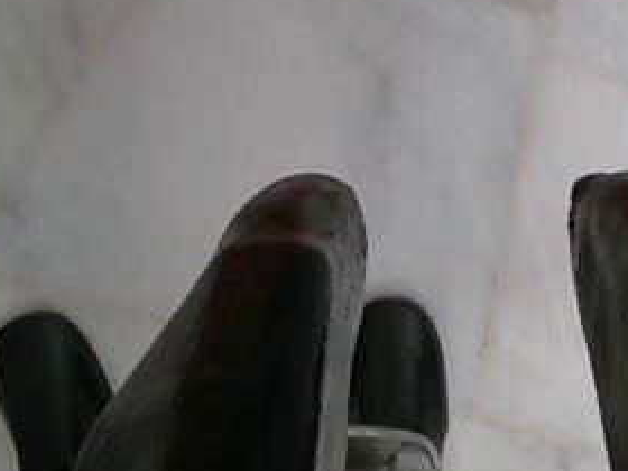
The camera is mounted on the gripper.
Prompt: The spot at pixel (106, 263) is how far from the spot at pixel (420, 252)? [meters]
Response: approximately 0.223 m

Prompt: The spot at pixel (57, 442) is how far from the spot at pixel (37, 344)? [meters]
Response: approximately 0.068 m

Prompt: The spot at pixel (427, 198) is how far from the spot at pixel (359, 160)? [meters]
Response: approximately 0.055 m

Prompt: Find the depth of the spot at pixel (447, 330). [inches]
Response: approximately 25.5 in

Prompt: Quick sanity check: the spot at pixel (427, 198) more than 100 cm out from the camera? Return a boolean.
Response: false

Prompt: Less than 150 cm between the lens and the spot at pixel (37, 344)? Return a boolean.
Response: true

